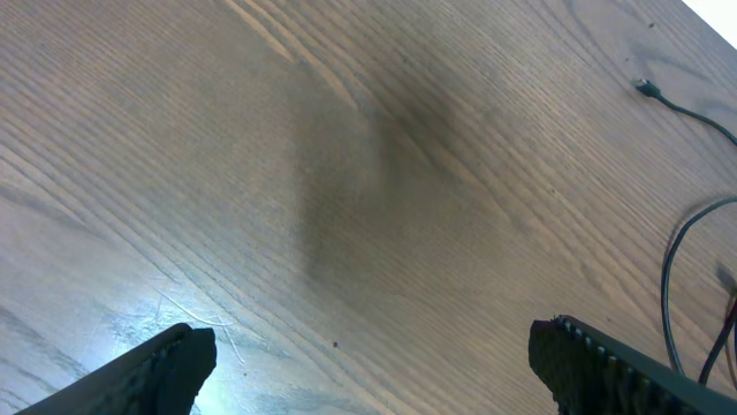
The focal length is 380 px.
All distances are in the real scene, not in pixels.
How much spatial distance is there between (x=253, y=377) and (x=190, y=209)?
123 millimetres

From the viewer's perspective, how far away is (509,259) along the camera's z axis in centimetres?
31.4

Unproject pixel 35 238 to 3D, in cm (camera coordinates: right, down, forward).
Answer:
(-21.2, 1.9, 23.2)

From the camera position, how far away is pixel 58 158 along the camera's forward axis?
0.241 m

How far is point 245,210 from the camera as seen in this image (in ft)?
0.875

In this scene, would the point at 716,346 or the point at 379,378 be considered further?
the point at 716,346

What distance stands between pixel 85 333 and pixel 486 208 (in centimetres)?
30.0

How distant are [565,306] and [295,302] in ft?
0.754

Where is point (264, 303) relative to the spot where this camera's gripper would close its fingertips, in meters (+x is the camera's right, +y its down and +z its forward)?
(-0.074, 0.033, 0.166)

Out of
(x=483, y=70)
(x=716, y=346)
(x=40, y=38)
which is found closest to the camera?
(x=40, y=38)

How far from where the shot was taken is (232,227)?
263 millimetres

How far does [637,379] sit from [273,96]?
10.85 inches

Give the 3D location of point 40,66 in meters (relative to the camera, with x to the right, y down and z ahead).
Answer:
(-0.220, -0.095, 0.246)

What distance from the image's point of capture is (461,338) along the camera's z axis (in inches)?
11.58

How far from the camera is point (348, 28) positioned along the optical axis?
0.307 meters

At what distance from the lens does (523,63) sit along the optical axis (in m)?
0.347

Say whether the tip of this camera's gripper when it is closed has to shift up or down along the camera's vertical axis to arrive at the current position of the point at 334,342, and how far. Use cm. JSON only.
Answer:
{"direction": "down", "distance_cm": 6.3}

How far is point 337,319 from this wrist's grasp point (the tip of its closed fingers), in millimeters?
185

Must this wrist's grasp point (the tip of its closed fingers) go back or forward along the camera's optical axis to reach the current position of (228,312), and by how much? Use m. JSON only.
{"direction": "forward", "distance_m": 0.160}

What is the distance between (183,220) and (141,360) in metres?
0.203

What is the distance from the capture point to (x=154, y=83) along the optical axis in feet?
0.862

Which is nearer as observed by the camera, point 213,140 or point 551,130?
point 213,140

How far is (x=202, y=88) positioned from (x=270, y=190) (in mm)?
89

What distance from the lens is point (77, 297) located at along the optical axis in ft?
0.768

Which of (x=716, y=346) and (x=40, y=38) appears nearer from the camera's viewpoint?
(x=40, y=38)

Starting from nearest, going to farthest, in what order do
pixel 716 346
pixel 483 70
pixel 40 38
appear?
pixel 40 38 < pixel 483 70 < pixel 716 346

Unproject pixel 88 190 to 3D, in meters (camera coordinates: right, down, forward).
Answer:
(-0.187, -0.012, 0.243)
